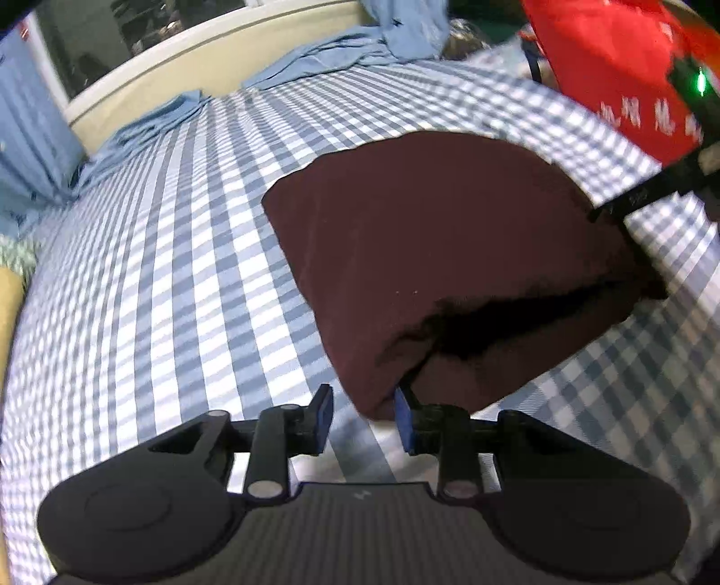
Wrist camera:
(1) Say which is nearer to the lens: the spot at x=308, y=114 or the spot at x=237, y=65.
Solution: The spot at x=308, y=114
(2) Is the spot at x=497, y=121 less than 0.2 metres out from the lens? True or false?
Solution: False
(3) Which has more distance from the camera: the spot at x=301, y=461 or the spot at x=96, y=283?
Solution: The spot at x=96, y=283
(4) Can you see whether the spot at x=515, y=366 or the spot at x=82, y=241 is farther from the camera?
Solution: The spot at x=82, y=241
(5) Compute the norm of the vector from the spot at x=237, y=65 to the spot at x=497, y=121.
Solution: 0.960 metres
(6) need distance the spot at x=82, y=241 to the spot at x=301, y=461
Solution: 0.699 metres
